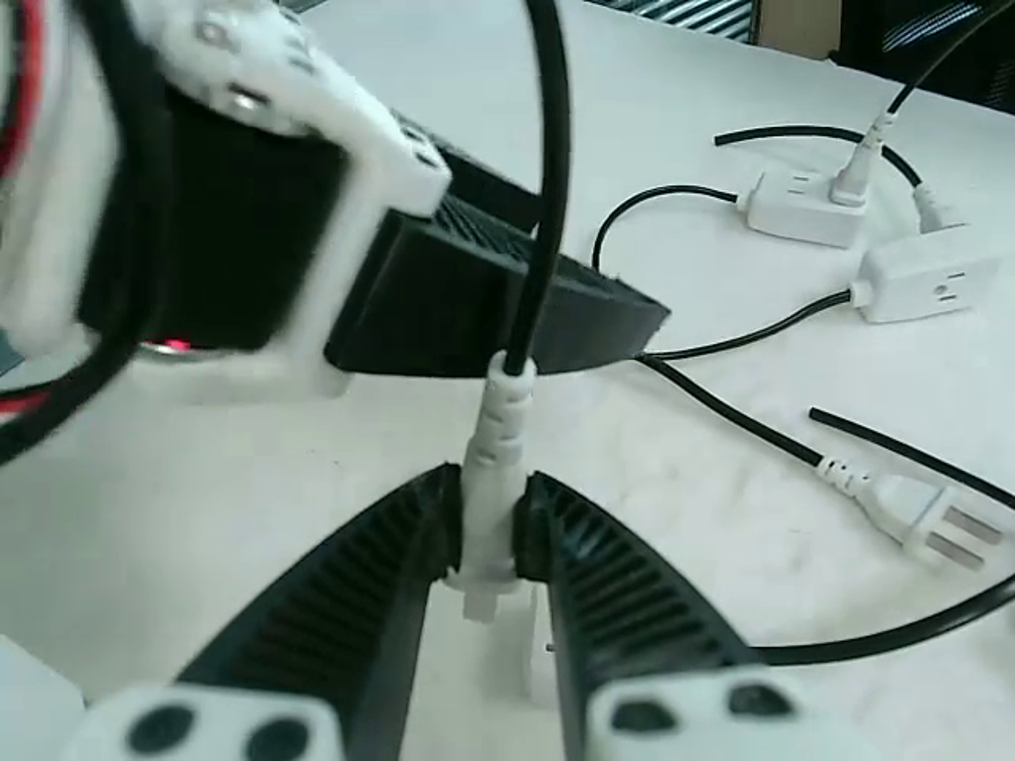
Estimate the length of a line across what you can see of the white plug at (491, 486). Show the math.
Real size ~ 1.1 cm
Edges: (460, 483), (524, 491)
Size in pixels = sqrt((524 - 460)**2 + (491 - 483)**2) = 64 px
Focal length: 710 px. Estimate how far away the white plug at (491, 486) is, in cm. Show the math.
Depth = focal length * real size / size in pixels = 710 * 1.1 / 64 = 12.2 cm
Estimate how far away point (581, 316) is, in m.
0.118
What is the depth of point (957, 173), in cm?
35.4
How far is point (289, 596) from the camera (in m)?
0.093
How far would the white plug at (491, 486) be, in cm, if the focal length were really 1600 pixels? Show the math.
Depth = focal length * real size / size in pixels = 1600 * 1.1 / 64 = 27.5 cm
